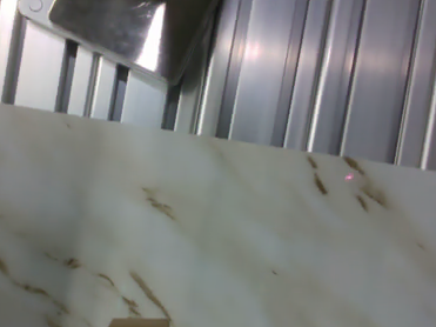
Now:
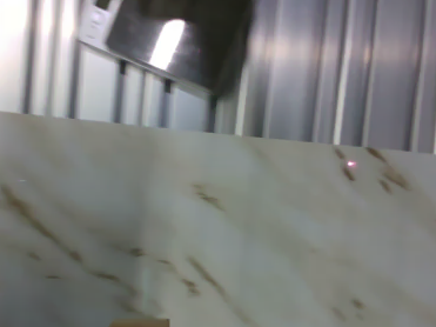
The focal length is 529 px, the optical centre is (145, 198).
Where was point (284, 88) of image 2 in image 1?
[254, 87]
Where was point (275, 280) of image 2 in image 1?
[231, 306]
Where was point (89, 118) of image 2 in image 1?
[29, 105]
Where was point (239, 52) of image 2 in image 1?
[205, 40]
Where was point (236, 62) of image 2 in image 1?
[202, 52]
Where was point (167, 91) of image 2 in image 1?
[121, 79]
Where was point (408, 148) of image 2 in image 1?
[392, 162]
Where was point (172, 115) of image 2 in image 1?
[123, 107]
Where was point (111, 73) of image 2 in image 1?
[56, 54]
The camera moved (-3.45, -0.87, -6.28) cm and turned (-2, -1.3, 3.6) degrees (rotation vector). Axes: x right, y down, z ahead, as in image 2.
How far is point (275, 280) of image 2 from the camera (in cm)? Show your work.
Same point in image 1: (231, 306)
Lens distortion: small
Corrected for the turn = (231, 306) rotated by (2, 1.3, -3.6) degrees = (249, 281)
Disparity in x = 249 - 275 = -26 px
Pixels from centre = 249 - 145 = 104 px
Depth = (focal length × move right - pixels from centre × move ahead) / disparity = (529 × (-3.45) - 104 × (-6.28)) / (-26) = (-1825.05 - (-653.12)) / (-26) = -1171.93 / (-26) = 45.1 cm
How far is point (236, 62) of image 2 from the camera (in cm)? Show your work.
Same point in image 1: (202, 52)
Lens distortion: small
Corrected for the turn = (202, 52) rotated by (2, 1.3, -3.6) degrees = (205, 28)
Disparity in y = 28 - 62 = -34 px
Pixels from centre = 28 - 198 = -170 px
Depth = (focal length × move down - pixels from centre × move ahead) / disparity = (529 × (-0.87) - (-170) × (-6.28)) / (-34) = (-460.23 - 1067.6) / (-34) = -1527.83 / (-34) = 44.9 cm
